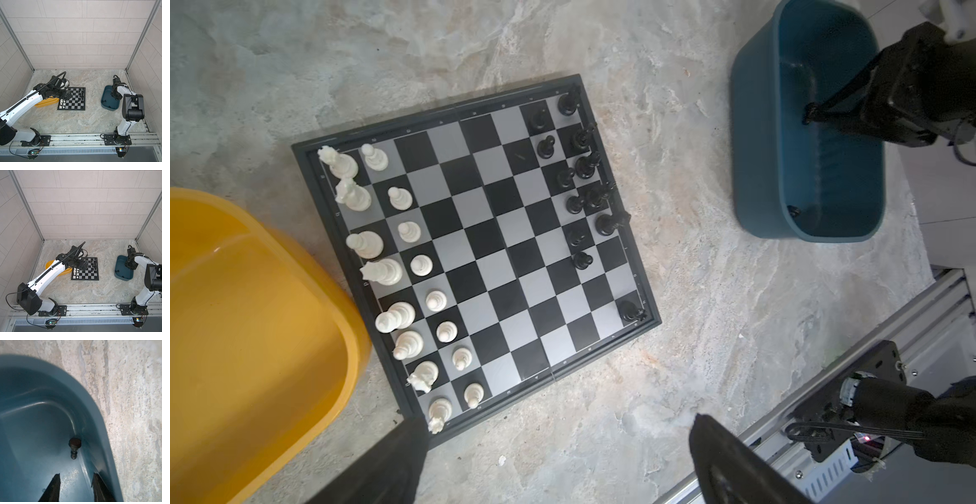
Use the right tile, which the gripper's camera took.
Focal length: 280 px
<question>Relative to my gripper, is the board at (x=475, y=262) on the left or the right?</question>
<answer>Left.</answer>
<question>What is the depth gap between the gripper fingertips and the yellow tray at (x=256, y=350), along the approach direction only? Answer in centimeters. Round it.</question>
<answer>Approximately 11 cm.</answer>
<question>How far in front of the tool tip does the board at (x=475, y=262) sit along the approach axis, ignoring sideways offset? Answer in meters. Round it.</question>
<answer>Approximately 0.16 m.</answer>
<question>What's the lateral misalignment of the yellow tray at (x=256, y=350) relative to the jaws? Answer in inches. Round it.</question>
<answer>9 in left.</answer>
